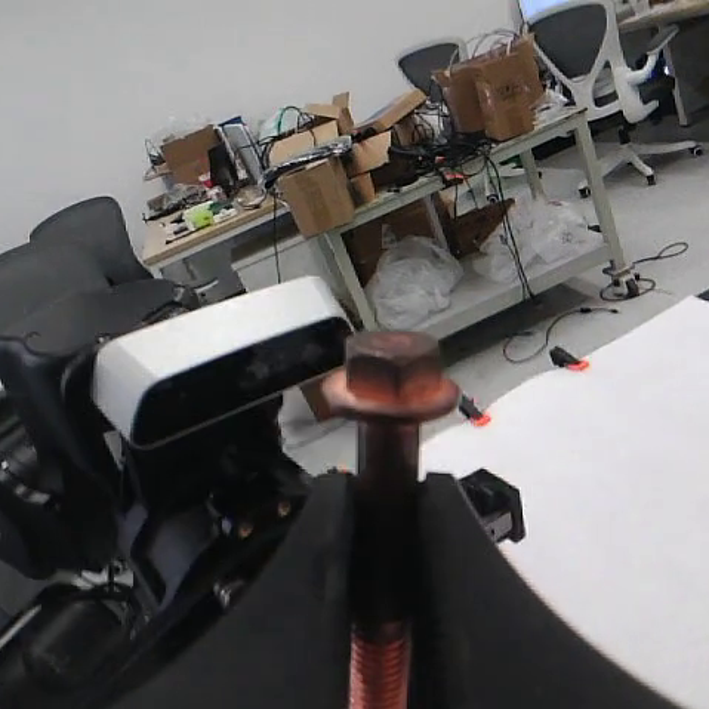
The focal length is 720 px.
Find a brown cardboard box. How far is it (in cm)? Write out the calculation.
Location: (314, 191)
Edge pixels: (307, 168), (332, 228)
Span in pixels = √((332 − 307)² + (228 − 168)²) = 65 px
Physical span ≈ 19.2 cm
Depth = focal length × physical span / span in pixels = 720 × 19.2 / 65 = 212.7 cm
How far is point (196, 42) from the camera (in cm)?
342.8
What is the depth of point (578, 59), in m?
3.142
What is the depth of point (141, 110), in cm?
344.8
